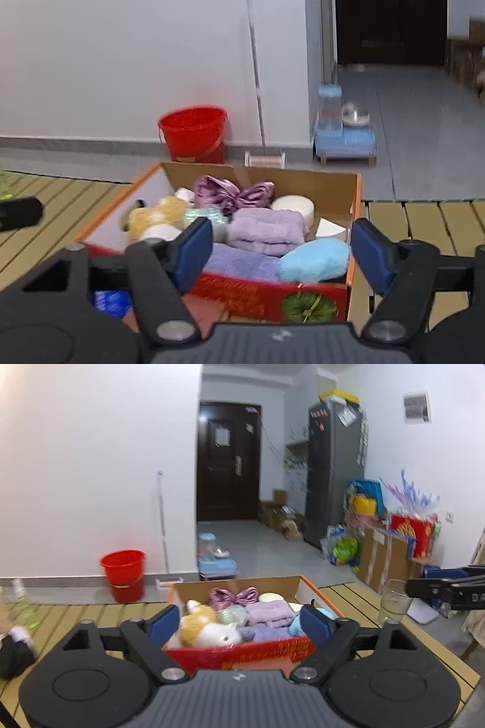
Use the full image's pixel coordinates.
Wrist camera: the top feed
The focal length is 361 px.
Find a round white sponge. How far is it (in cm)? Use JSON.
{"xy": [291, 207], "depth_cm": 50.1}
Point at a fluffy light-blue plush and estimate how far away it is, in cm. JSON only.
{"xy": [315, 259], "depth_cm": 36.6}
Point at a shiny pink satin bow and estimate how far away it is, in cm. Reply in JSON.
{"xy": [234, 191], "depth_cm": 53.5}
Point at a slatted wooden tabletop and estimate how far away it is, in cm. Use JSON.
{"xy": [28, 256], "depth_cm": 44.0}
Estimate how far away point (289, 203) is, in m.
0.51
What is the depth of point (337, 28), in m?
3.75
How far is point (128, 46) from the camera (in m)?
1.74
